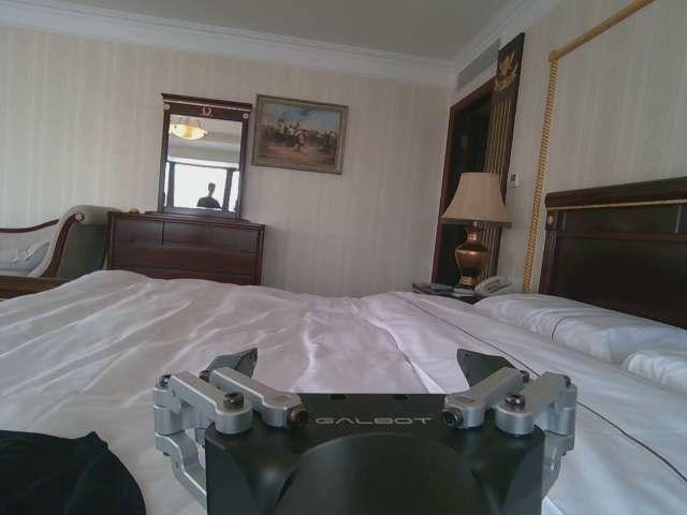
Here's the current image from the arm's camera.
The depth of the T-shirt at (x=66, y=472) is 17.5 in.
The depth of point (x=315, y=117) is 139.1 in.
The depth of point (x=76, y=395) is 24.1 in.
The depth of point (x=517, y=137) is 99.7 in.
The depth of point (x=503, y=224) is 95.6 in.
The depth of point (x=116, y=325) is 38.3 in.
